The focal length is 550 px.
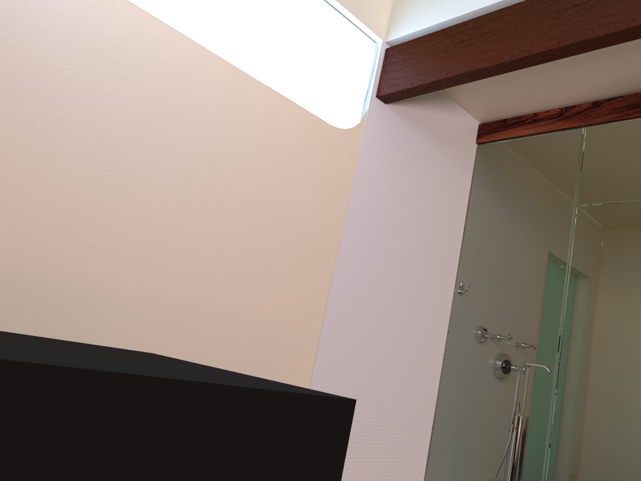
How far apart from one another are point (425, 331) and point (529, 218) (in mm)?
885

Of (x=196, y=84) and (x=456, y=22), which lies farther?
(x=456, y=22)

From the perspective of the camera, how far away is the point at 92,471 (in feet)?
2.37

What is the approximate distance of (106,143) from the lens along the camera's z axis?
1874 millimetres

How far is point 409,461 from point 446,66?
210cm

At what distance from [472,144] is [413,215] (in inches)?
32.5

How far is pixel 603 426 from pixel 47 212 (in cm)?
256

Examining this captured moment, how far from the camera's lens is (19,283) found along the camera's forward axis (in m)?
1.67

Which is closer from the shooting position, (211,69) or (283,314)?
(211,69)

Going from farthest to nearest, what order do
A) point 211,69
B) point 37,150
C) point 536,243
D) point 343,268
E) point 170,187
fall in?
point 536,243
point 343,268
point 211,69
point 170,187
point 37,150

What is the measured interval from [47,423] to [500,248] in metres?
2.96

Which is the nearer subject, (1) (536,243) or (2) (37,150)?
(2) (37,150)

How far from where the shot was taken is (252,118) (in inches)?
91.5

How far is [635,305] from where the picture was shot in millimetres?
2685

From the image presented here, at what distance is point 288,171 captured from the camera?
2455mm

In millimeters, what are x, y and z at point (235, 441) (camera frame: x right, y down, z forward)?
(-136, 283, 880)

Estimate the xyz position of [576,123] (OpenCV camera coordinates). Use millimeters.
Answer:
(1463, -795, 3174)

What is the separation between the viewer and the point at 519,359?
3.00 meters

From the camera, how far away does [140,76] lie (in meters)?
1.98

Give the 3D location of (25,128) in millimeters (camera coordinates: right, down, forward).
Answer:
(-901, -410, 1696)

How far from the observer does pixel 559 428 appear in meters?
2.77

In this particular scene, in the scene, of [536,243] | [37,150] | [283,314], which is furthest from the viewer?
[536,243]

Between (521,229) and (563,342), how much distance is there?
2.30ft
